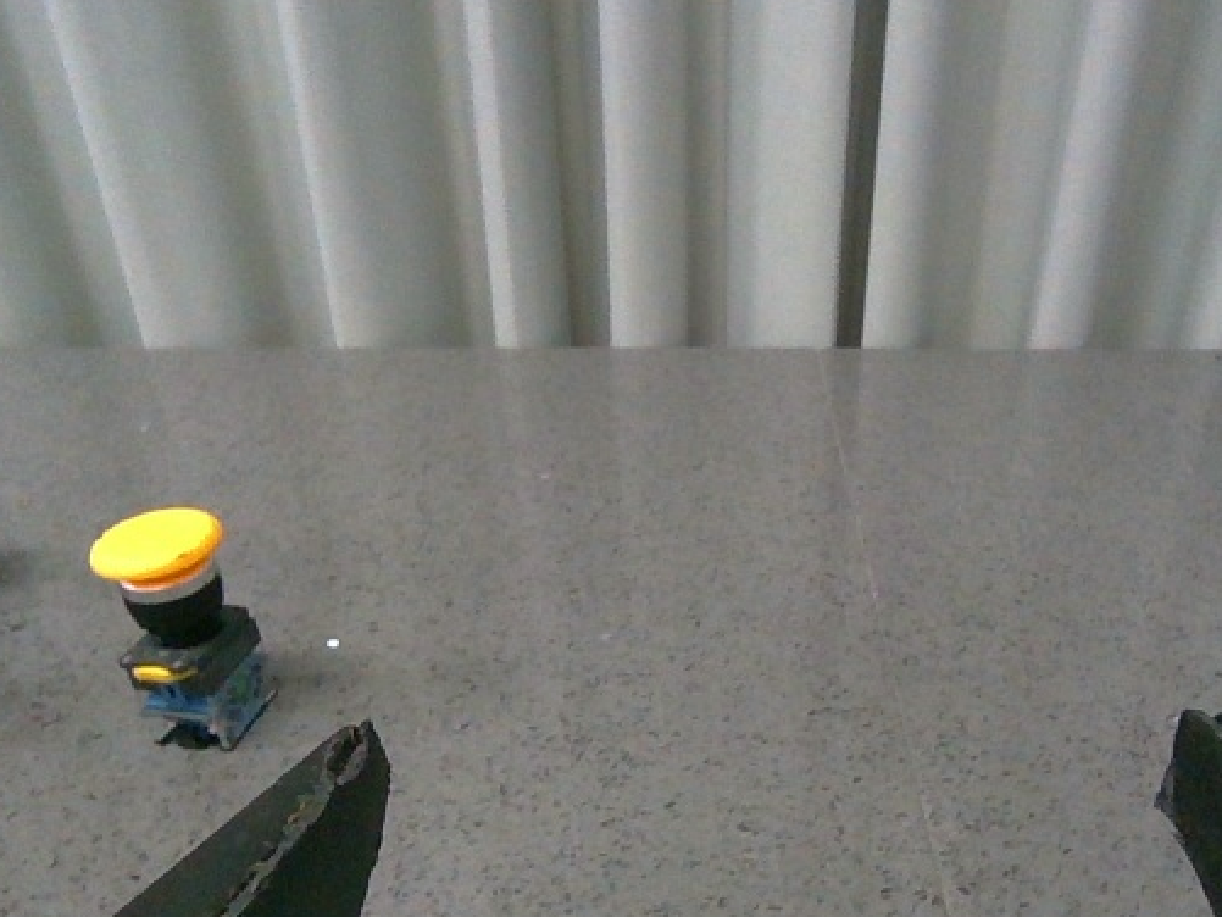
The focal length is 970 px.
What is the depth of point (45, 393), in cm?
62.3
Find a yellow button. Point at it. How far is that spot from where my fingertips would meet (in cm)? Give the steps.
Where the fingertips would meet: pixel (745, 749), depth ≈ 10.0 cm
Yellow button: pixel (150, 549), depth ≈ 30.1 cm
Forward = object depth - fingertip depth = 30.1 - 10.0 = 20.1 cm
Right of the fingertips ≈ -17.0 cm
Down from the fingertips ≈ -1.7 cm
Straight-line distance = √(forward² + right² + down²) = √(20.1² + (-17.0)² + (-1.7)²) = 26.4 cm
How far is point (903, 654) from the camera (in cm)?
37.8
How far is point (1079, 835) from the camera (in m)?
0.30
